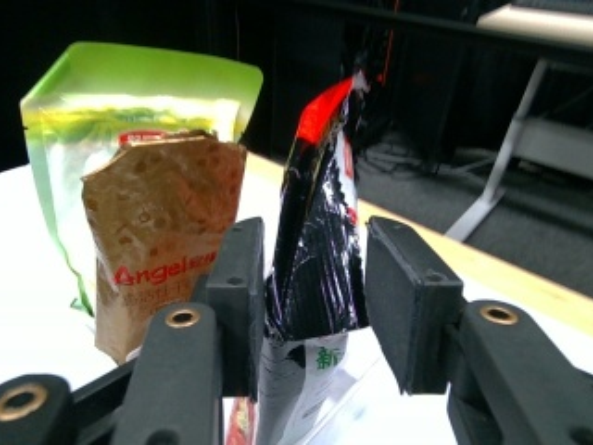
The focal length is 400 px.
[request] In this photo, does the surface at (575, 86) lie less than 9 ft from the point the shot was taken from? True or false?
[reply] true
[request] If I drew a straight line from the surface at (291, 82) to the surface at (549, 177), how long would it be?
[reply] 4.3 ft
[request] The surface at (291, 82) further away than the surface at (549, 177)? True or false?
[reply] false
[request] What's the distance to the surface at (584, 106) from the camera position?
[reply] 5.3 ft
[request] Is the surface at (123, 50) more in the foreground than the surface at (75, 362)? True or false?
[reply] true
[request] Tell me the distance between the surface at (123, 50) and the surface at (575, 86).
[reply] 6.0 ft
